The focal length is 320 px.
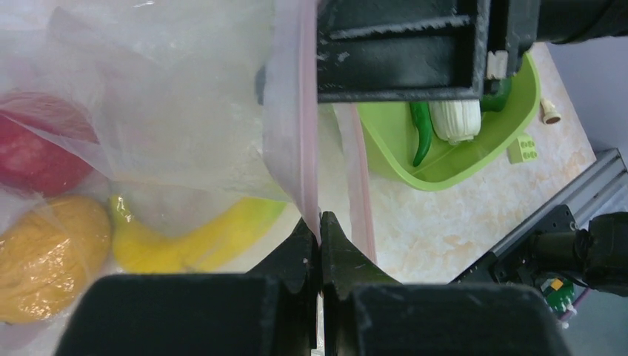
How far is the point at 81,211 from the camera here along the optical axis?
24.8 centimetres

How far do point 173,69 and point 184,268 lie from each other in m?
0.189

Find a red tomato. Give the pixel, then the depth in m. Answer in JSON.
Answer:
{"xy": [33, 159], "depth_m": 0.238}

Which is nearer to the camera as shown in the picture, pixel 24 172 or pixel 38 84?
pixel 24 172

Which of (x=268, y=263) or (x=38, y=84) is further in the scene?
(x=38, y=84)

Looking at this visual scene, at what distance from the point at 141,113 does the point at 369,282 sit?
0.293 metres

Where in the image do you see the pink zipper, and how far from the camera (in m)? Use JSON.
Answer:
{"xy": [307, 133], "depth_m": 0.124}

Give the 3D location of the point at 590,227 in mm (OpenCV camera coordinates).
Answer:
(333, 60, 388)

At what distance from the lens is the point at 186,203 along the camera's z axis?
0.297 m

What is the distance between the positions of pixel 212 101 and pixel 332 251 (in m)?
0.267

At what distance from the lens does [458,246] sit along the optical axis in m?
0.415

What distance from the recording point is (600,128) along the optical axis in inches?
23.69

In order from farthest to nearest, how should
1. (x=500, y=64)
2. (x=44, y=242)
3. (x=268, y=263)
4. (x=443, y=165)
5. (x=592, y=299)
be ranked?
1. (x=592, y=299)
2. (x=443, y=165)
3. (x=44, y=242)
4. (x=500, y=64)
5. (x=268, y=263)

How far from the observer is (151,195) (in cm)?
28.8

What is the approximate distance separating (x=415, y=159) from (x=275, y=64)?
30.3 cm

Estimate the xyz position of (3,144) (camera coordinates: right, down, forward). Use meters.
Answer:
(-0.226, -0.024, 0.227)

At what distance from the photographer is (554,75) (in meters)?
0.559

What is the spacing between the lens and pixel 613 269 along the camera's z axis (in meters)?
0.345

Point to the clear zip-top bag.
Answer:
[169, 96]

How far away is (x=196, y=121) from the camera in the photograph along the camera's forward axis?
312 mm
